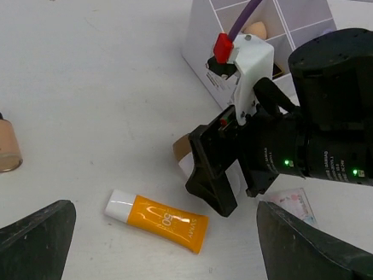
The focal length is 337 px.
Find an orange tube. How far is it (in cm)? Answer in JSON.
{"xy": [158, 222], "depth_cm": 37.7}
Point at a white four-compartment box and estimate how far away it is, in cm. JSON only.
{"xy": [298, 1], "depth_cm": 48.7}
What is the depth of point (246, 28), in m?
0.470
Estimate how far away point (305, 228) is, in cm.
10.6
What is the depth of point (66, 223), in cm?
14.3
